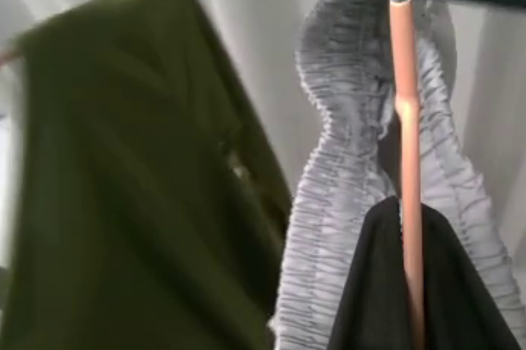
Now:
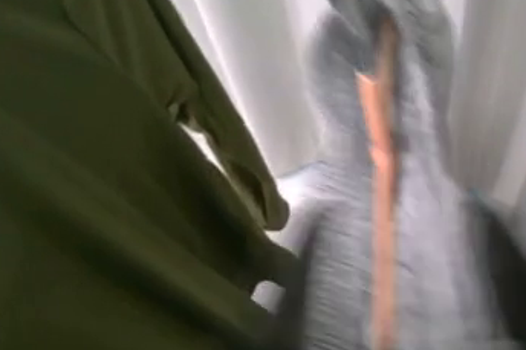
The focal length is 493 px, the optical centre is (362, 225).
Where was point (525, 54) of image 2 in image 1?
out of view
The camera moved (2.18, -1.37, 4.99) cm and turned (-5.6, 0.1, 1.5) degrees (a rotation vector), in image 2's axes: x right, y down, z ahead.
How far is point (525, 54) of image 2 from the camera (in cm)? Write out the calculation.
Same point in image 1: out of view, so can't triangulate
Depth by eye ≈ 83.3 cm
